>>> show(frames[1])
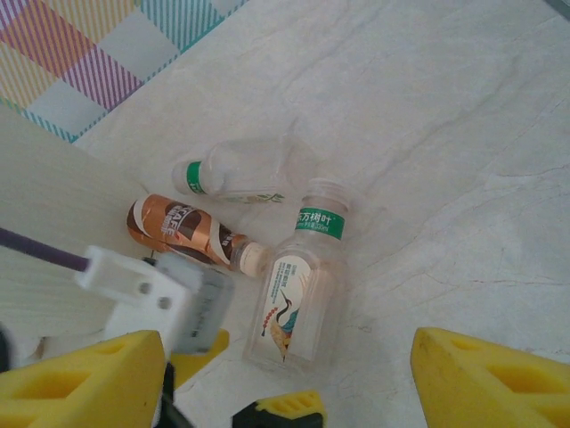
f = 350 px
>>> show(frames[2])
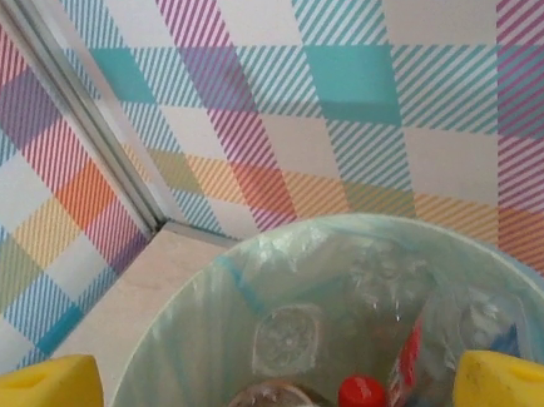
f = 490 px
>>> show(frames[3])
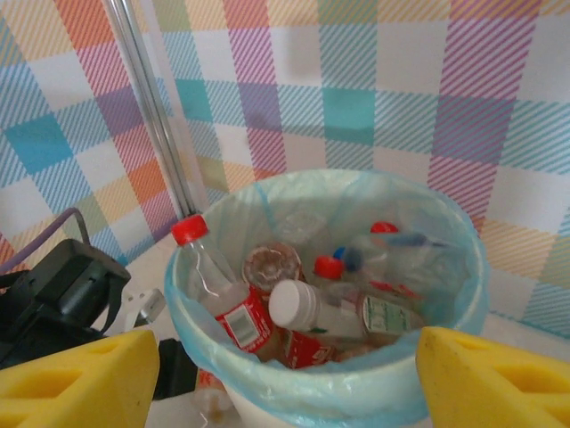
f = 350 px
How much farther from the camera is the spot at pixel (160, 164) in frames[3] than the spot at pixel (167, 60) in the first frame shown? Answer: 28.9 cm
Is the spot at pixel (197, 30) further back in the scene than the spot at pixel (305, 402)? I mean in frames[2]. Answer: yes
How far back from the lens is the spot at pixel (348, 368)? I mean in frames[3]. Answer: 21.1 cm
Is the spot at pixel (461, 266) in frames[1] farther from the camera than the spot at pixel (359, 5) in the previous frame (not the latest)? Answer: no
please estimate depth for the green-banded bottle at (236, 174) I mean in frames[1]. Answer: 34.0 cm
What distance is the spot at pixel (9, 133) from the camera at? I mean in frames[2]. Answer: 69.5 cm
